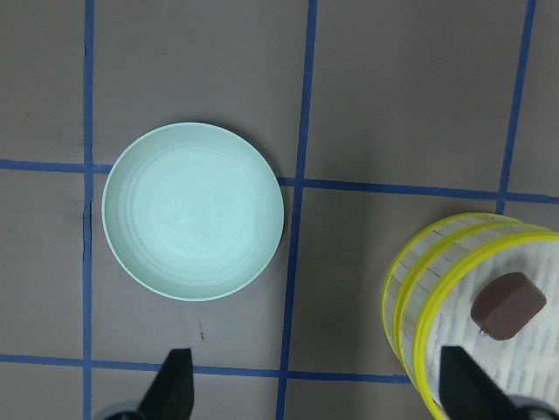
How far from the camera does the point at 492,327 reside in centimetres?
39.0

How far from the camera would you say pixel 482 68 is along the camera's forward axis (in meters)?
0.460

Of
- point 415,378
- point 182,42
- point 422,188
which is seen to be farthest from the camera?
point 422,188

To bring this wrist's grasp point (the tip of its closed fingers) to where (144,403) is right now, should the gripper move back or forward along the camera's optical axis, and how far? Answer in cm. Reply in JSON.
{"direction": "back", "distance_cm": 4.7}

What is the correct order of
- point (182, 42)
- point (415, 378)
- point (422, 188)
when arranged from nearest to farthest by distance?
1. point (415, 378)
2. point (182, 42)
3. point (422, 188)

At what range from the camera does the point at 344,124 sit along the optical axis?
18.34 inches

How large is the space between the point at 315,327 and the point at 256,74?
0.309 metres

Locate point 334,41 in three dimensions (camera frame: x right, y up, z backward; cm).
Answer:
(5.8, 18.8, -45.3)

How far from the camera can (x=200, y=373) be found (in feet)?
1.652

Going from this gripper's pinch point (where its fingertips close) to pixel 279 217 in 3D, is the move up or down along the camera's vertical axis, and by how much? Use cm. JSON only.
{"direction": "up", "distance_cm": 4.9}

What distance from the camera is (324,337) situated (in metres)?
0.502

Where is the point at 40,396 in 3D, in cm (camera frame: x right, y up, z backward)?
(-30.5, -23.5, -50.4)

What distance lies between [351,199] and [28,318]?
0.416 metres

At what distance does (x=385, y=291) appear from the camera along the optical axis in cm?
48.5

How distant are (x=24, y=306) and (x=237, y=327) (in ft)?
0.845

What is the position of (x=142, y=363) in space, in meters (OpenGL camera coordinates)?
(-0.174, -0.191, -0.501)

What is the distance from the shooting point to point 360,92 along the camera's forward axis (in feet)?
1.514

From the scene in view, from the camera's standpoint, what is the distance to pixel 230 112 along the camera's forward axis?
46.1cm

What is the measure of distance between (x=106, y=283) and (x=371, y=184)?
0.338 m

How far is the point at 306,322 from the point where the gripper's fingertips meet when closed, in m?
0.348

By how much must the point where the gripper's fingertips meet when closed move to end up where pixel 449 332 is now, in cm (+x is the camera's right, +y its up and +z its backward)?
(15.8, -6.8, -25.2)

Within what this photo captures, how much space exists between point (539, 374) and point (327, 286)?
0.240 metres

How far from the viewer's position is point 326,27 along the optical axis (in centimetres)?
45.1

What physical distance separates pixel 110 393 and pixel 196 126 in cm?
35.0

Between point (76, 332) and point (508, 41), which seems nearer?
point (508, 41)
